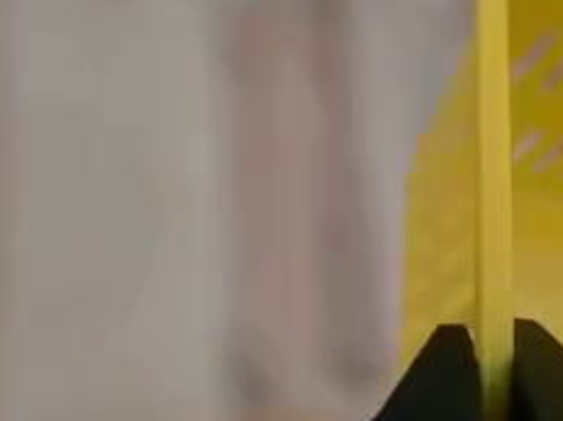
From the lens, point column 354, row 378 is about 33.8 cm away.
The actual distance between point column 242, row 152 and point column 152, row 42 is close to 6.5 cm.
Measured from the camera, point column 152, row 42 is 37.0 cm away.
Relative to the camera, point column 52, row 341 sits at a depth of 30.9 cm.
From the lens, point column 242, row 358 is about 32.7 cm away.
